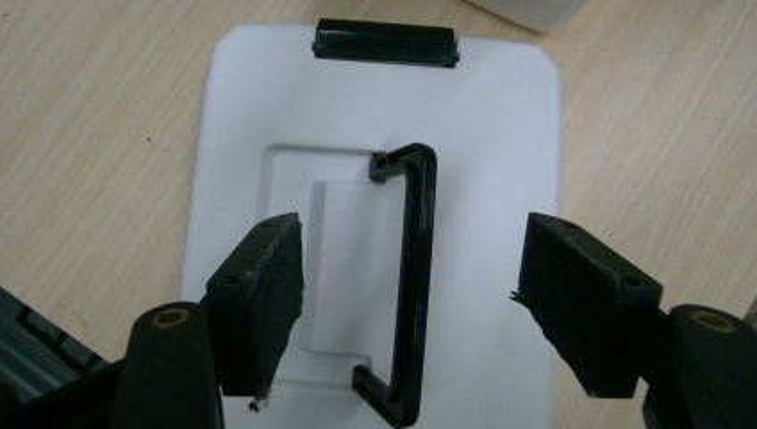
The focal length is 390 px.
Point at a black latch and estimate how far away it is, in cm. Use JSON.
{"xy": [388, 40], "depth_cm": 18.6}
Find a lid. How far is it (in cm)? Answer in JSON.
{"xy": [500, 145], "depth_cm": 18.6}
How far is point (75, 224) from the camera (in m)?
0.21
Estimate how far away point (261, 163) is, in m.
0.19
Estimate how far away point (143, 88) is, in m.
0.22
